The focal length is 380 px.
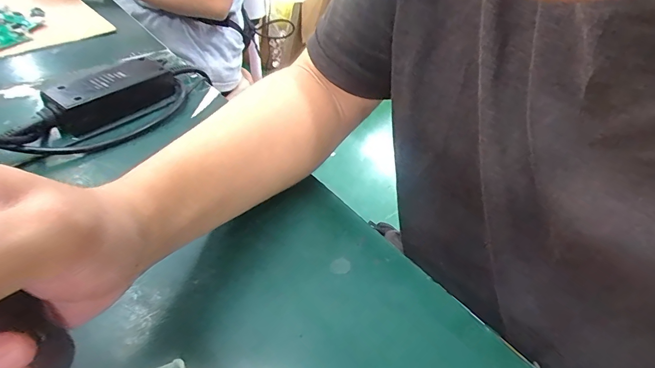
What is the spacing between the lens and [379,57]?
0.30 meters

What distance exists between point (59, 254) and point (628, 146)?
0.22 meters

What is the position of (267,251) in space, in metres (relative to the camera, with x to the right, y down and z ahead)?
(-0.043, 0.049, 0.273)

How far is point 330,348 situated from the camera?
22.1 cm

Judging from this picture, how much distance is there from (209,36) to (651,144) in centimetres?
79.7

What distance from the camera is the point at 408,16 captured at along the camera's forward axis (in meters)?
0.26

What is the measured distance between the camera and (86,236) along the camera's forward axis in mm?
126

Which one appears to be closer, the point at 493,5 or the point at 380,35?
the point at 493,5

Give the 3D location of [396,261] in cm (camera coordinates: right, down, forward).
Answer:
(4.9, 5.5, 26.8)

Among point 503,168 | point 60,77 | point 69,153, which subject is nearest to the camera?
point 503,168

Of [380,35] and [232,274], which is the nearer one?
[232,274]

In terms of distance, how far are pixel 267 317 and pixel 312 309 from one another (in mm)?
29

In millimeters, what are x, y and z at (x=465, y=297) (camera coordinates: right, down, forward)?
(107, 88, 296)

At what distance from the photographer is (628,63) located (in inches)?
5.89

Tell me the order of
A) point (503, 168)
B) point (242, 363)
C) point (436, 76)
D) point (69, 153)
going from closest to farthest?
point (242, 363), point (503, 168), point (436, 76), point (69, 153)

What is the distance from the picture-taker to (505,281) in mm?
255

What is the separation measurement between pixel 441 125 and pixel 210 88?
28.2 cm

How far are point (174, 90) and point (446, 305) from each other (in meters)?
0.36

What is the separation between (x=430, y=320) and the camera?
235 mm

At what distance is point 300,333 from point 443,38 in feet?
0.70

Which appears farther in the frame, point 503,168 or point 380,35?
point 380,35

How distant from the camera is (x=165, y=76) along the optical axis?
0.42 m

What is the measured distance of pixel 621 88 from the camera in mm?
157
